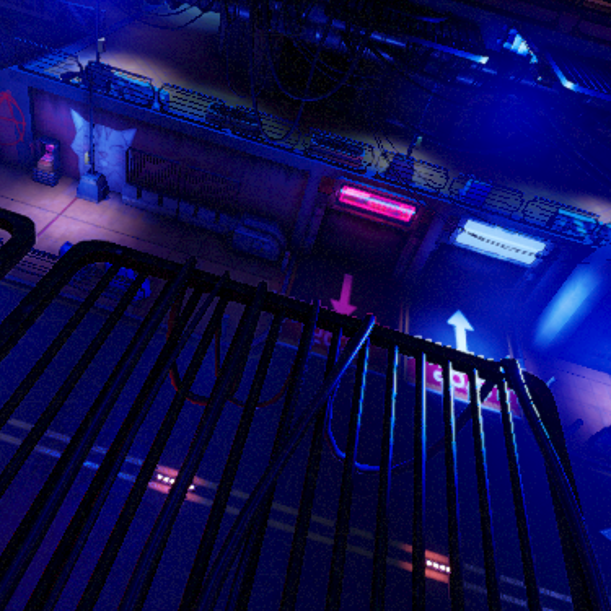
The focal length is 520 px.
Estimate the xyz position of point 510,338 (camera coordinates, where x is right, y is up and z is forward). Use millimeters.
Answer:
(8847, -1216, 23082)

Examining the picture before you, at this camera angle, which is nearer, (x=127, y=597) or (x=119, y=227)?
(x=127, y=597)

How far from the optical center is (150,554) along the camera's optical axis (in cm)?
202

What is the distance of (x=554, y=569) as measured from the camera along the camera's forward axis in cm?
1659

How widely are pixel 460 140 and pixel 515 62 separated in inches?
575

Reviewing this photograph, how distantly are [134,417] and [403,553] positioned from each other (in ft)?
49.7

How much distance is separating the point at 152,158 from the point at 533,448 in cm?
1854

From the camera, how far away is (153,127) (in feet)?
67.4

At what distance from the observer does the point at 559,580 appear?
53.8 ft

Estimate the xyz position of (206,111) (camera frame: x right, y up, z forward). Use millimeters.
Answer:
(-3926, 7710, 19582)

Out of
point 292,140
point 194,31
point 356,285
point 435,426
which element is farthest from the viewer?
point 194,31

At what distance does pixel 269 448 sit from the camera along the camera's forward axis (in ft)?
55.3

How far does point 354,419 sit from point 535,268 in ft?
68.8

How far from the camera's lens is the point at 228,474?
7.79ft

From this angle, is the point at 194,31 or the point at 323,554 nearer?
the point at 323,554

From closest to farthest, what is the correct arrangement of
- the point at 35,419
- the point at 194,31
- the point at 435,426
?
1. the point at 35,419
2. the point at 435,426
3. the point at 194,31

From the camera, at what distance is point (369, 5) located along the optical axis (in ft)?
32.7

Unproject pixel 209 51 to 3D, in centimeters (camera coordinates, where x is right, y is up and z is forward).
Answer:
(-518, 1374, 2626)

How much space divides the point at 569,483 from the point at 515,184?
23.3 m

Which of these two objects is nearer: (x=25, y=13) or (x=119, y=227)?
(x=119, y=227)

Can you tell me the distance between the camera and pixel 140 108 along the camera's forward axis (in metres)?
19.8

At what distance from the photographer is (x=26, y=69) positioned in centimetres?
1964

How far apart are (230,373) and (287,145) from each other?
778 inches
